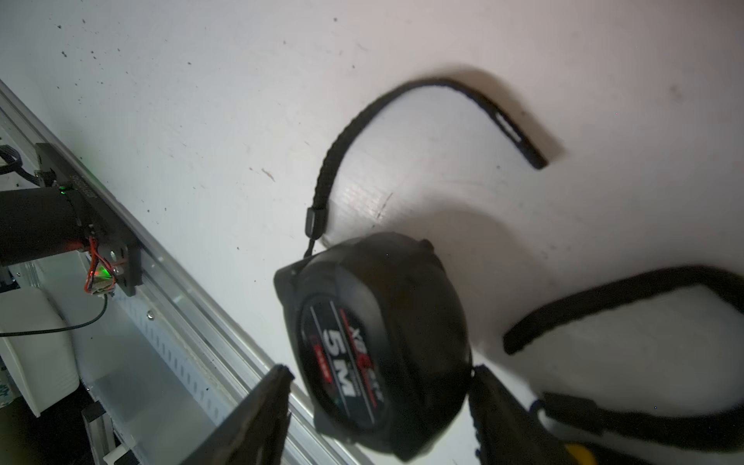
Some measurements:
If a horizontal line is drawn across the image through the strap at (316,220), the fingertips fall below it.
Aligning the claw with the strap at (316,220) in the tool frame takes 28 mm left and 37 mm up.
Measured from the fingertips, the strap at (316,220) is 68 mm away.
